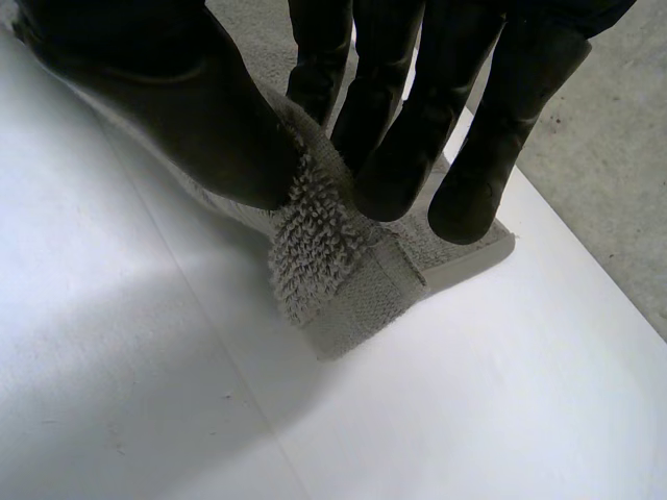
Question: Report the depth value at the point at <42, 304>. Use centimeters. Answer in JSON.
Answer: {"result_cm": 15.7}

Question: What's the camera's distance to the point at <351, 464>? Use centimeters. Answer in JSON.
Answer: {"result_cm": 19.2}

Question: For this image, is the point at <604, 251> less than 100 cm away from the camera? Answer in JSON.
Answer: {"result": true}

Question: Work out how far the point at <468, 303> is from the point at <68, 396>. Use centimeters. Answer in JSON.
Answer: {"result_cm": 26.7}

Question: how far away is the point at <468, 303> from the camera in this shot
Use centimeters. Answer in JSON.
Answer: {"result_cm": 32.0}

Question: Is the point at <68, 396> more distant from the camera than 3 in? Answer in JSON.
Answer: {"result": true}

